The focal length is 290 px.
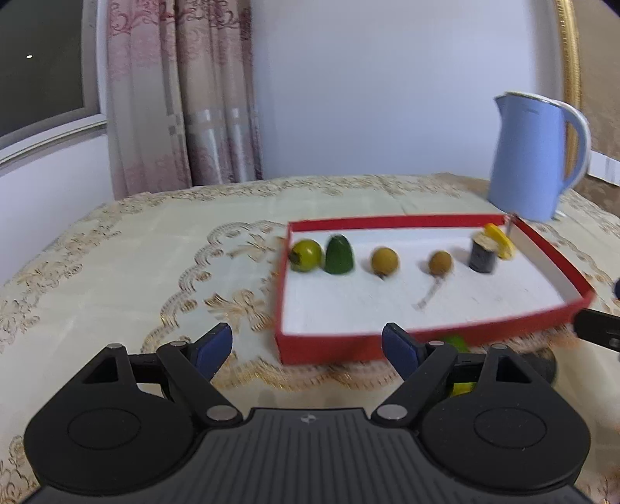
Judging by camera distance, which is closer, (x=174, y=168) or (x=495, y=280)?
(x=495, y=280)

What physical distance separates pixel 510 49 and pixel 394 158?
2.468 ft

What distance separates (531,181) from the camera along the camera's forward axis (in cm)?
39.6

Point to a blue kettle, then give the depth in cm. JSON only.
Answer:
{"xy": [531, 155], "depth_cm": 37.8}

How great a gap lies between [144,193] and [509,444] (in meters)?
0.81

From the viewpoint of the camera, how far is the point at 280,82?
113.2 centimetres

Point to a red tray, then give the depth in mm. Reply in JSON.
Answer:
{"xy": [322, 349], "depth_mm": 192}

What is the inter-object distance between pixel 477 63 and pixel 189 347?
1329 mm

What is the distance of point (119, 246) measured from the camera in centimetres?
39.6

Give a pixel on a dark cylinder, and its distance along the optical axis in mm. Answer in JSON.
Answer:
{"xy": [481, 255], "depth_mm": 280}

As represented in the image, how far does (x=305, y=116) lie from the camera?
3.884ft

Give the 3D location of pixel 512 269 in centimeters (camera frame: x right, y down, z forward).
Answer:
(24.8, 1.4, 28.8)

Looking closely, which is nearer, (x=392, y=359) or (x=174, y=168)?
(x=392, y=359)

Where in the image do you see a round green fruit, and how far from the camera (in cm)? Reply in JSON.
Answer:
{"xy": [307, 255], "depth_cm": 29.6}

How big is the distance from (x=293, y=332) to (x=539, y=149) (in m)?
0.51

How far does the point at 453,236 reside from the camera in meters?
0.35

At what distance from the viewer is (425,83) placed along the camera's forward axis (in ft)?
3.14

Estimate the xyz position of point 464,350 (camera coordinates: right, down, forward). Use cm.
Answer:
(10.8, 6.4, 17.2)

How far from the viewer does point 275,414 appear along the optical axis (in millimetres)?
61

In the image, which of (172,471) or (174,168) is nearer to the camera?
(172,471)

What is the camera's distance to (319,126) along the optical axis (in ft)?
3.90

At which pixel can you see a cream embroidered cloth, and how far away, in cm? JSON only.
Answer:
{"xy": [136, 271], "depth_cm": 32.9}
